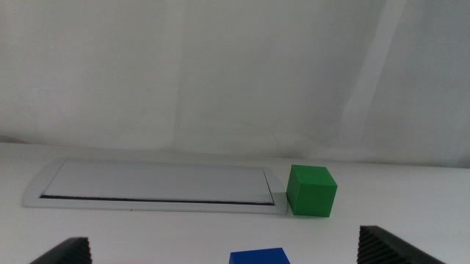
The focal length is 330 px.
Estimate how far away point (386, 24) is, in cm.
51.8
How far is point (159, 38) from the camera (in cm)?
49.1
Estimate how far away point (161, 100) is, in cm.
53.4
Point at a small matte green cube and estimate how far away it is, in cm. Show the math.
Position in the image: (312, 186)
Edge pixels: (287, 189), (335, 192)
Size in the image = sqrt((335 - 287)^2 + (192 - 189)^2) = 48 px
True size ≈ 6.5 cm
Depth = focal length * true size / size in the image = 330 * 6.5 / 48 = 44.7 cm
